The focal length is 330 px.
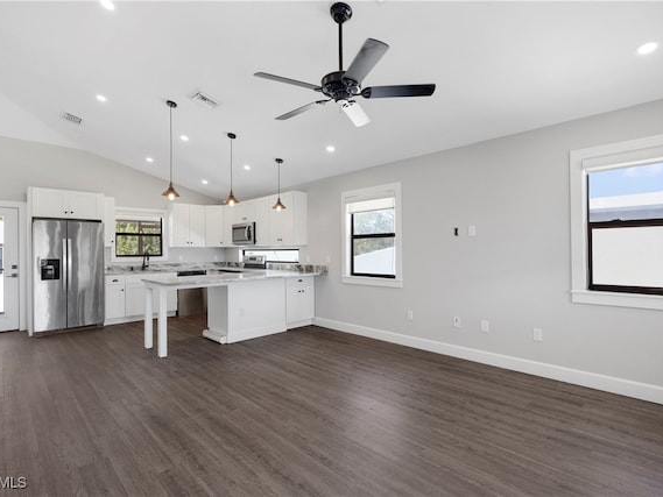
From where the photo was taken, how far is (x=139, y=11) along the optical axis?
276cm

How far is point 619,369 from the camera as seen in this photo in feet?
10.3

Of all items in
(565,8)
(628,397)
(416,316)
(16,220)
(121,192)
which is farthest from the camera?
(121,192)

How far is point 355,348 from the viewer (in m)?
4.55

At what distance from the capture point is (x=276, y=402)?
2.93 meters

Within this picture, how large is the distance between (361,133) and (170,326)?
464 centimetres

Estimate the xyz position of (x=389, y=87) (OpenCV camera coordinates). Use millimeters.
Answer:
(368, -1027, 2131)

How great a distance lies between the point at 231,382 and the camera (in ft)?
11.0

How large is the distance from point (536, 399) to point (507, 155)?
2494mm

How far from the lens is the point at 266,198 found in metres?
6.31

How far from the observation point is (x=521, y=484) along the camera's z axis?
1939 millimetres

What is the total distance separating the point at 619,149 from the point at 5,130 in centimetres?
841

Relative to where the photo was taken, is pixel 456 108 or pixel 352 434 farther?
pixel 456 108

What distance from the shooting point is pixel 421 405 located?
2885 mm

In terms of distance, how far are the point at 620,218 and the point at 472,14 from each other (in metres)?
2.34

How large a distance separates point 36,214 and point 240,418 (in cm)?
524

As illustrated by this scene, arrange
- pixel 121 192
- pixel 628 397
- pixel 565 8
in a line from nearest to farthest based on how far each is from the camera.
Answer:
1. pixel 565 8
2. pixel 628 397
3. pixel 121 192

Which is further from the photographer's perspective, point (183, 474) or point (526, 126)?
point (526, 126)

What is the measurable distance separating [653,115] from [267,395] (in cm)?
421

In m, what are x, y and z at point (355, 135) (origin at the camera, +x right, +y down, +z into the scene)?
(0.30, -1.44, 4.23)

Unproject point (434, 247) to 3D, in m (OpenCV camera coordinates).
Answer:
(1.33, -0.02, 4.37)

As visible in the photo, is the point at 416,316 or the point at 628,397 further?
the point at 416,316

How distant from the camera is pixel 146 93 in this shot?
158 inches
